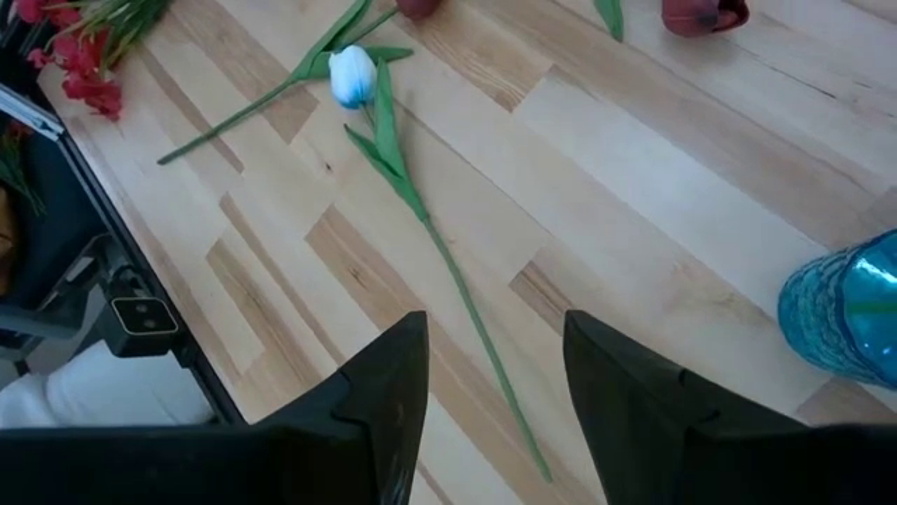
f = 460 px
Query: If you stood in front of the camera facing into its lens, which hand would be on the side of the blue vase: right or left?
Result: Left
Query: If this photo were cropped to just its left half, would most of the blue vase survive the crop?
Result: No
